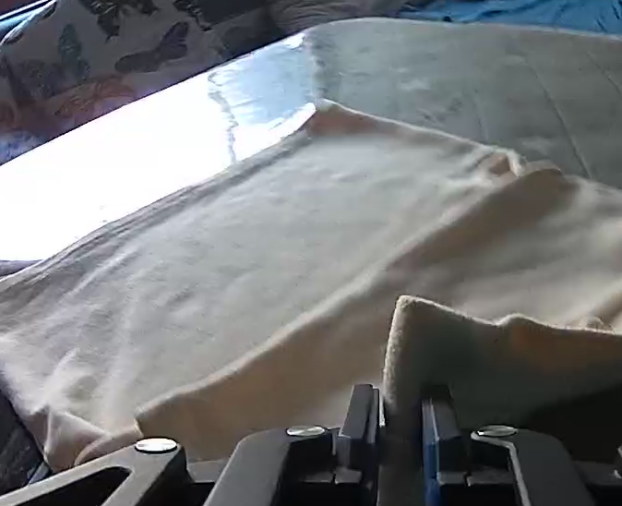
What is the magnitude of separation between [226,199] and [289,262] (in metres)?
0.096

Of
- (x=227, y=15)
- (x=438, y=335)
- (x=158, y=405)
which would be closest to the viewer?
(x=438, y=335)

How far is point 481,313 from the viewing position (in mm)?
247

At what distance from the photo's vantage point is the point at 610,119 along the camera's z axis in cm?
40.1

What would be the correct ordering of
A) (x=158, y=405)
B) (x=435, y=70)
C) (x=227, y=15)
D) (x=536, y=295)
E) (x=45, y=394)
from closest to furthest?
(x=158, y=405) < (x=536, y=295) < (x=45, y=394) < (x=435, y=70) < (x=227, y=15)

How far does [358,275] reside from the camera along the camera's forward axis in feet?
0.997

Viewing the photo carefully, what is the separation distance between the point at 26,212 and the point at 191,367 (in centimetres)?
27.7

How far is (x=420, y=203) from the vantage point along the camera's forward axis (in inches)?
13.69

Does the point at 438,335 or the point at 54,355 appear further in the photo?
the point at 54,355

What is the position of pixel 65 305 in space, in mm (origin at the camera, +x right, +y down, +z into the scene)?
(-132, 28, 351)

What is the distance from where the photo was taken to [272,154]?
456 millimetres

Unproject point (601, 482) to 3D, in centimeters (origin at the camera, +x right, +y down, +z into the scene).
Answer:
(4.1, 3.4, 9.0)

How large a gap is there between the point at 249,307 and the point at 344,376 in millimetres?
82

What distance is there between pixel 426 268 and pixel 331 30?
1.812ft

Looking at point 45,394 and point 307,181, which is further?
point 307,181

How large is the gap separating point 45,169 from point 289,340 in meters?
0.404

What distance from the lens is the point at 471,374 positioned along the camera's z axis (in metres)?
0.160

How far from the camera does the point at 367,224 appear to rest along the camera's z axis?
0.343 metres

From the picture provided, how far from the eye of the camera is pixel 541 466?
0.308 ft

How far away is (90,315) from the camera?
33.5 cm

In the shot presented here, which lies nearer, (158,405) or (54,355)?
(158,405)

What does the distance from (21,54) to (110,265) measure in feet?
5.371

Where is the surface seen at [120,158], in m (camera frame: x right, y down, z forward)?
(-0.156, -0.075, 0.539)
